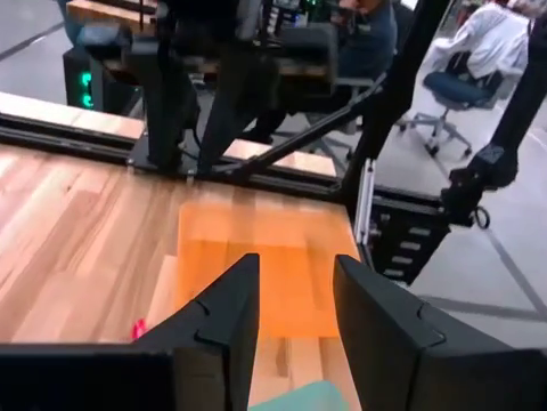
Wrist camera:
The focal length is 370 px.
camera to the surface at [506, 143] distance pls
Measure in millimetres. Close to 685 mm.
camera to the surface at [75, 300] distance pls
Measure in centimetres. The surface at [75, 300] sits about 44.6 cm away.
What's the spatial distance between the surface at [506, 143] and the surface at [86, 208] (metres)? The distance is about 0.746 m.
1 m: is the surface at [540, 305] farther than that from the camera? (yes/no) yes
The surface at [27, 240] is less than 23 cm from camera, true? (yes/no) no
